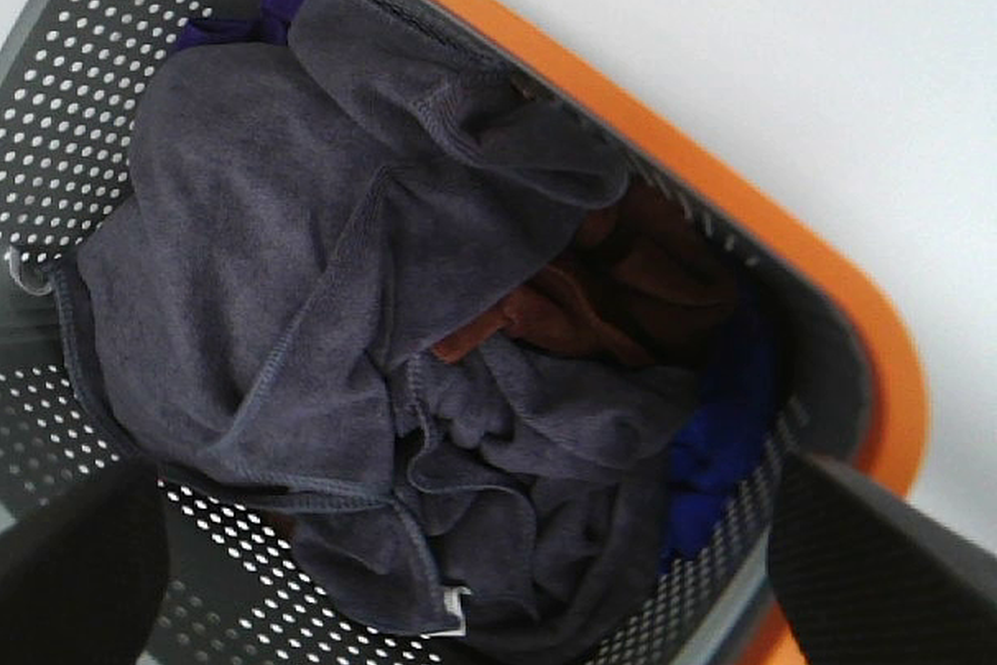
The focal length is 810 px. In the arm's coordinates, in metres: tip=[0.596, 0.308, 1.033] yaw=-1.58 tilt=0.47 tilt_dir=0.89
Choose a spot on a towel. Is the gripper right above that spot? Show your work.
Towel: at (273, 257)
Where the gripper would land: (662, 343)
Offset right in the picture ~ -0.166 m
Offset up in the picture ~ 0.031 m
Picture right, in the arm's axes = (cos(yaw), sin(yaw)) = (cos(-1.58), sin(-1.58)) = (-0.009, -1.000)
Picture up, in the arm's axes = (-sin(yaw), cos(yaw)) = (1.000, -0.009)
Move = offset right * picture right + offset up * picture up = -0.166 * (-0.009, -1.000) + 0.031 * (1.000, -0.009) = (0.032, 0.166) m
Goal = tip + move = (0.596, 0.308) + (0.032, 0.166) = (0.628, 0.474) m
Length of the move = sqrt(0.032**2 + 0.166**2) = 0.169 m
Lined up (within 0.02 m)? 0.169 >= 0.02, so no
